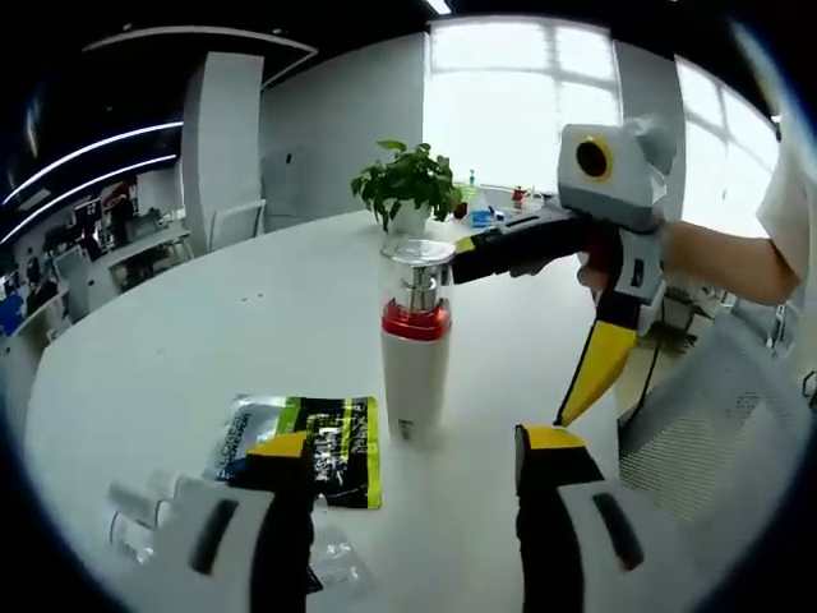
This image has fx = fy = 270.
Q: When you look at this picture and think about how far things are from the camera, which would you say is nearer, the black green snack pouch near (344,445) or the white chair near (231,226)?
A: black green snack pouch
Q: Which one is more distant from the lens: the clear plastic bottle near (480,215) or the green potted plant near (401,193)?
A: clear plastic bottle
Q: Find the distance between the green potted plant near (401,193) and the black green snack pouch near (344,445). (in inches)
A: 30.3
